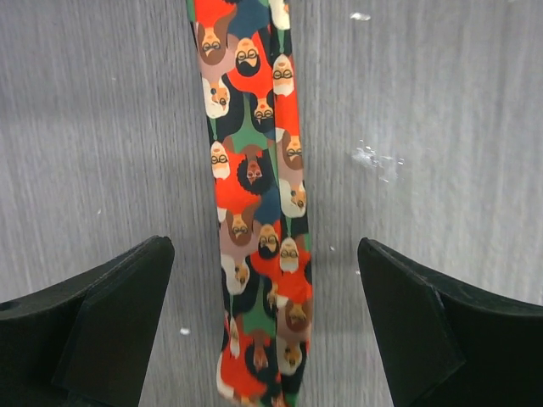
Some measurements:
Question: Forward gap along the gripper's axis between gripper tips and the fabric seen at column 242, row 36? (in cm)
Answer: 7.1 centimetres

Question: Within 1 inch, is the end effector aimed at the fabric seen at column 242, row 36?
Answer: no

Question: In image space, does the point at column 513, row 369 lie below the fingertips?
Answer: yes

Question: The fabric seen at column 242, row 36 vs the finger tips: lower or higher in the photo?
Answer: higher

